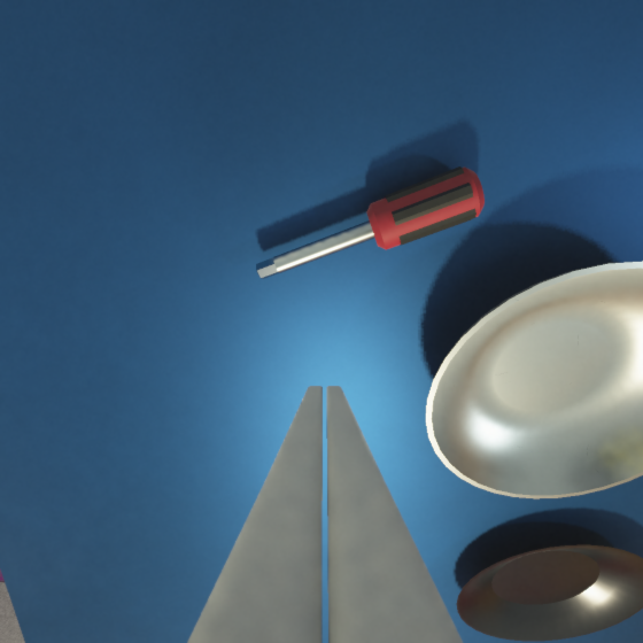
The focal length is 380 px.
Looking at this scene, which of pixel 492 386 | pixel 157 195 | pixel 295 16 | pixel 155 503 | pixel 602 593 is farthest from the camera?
pixel 602 593

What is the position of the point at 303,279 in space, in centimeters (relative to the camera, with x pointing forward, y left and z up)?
(20.3, 1.0, 2.2)

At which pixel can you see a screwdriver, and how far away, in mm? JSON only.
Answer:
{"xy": [396, 219], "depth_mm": 162}

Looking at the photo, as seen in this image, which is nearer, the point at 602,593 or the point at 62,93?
the point at 62,93

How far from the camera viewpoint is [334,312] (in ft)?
0.697

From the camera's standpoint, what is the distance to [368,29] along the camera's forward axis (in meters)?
0.149

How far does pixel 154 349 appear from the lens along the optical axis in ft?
0.747

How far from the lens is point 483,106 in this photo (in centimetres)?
16.1

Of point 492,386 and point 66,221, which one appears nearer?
point 66,221

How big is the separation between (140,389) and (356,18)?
22.9 centimetres

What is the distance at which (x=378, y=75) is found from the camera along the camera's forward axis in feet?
0.513

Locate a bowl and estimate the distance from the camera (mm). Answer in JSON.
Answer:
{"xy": [548, 388], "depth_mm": 231}

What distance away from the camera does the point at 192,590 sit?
0.370 metres

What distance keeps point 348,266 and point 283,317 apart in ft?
0.155

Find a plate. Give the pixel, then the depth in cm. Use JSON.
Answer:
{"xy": [554, 593], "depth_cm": 35.0}

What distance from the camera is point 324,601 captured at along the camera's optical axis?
375mm

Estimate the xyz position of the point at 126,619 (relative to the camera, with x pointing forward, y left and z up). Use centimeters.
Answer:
(40.4, 20.7, -31.7)

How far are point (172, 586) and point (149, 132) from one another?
399 millimetres

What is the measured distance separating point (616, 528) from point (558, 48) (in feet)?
1.139

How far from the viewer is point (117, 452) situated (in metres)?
0.274
